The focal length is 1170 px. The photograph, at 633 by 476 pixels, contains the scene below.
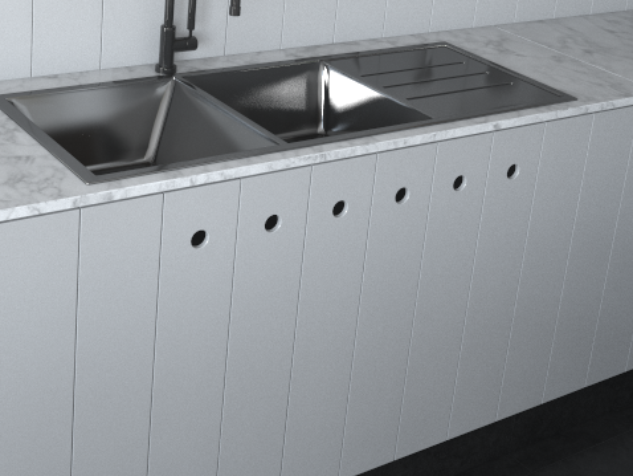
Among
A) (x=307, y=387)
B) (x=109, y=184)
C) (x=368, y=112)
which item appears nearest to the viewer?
(x=109, y=184)

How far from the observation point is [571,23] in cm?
319

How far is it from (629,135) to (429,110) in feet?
1.81

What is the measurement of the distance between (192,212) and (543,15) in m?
1.54

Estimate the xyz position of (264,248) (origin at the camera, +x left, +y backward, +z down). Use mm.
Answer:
(95, -2160, 18)

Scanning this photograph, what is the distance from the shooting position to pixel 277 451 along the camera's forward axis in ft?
7.89

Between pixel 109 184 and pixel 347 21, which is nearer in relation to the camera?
pixel 109 184

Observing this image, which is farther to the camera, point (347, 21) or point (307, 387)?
point (347, 21)

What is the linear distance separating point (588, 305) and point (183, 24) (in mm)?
1179

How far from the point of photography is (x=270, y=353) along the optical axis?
2.28 m

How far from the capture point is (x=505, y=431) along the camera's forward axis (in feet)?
9.38

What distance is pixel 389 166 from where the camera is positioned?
226cm

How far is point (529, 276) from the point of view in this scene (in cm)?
266

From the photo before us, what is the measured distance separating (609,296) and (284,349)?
0.98 meters

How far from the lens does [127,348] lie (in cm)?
207

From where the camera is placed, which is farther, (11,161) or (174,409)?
(174,409)

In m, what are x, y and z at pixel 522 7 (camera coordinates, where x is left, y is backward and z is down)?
(-0.56, -3.13, -0.62)

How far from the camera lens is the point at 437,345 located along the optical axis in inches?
101

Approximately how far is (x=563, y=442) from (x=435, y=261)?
0.78 metres

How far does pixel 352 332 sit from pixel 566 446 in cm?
84

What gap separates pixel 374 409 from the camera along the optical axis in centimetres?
253

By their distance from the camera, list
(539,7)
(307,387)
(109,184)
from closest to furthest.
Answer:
(109,184) → (307,387) → (539,7)

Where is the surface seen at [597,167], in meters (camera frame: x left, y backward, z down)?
(-0.64, -2.65, -0.16)
